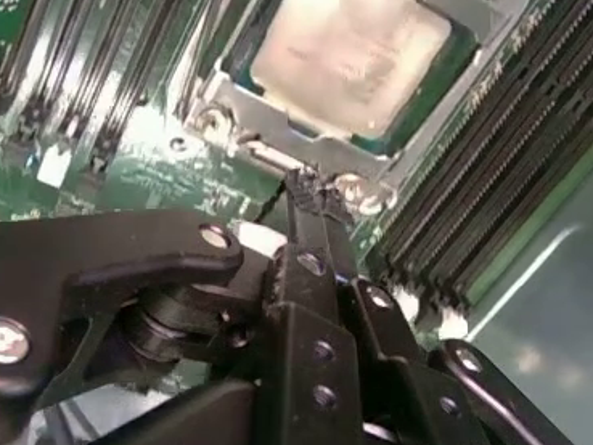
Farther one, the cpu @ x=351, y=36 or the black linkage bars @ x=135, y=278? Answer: the cpu
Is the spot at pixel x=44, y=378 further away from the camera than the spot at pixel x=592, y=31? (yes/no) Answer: no
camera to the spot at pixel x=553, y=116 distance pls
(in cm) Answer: 19.3 centimeters
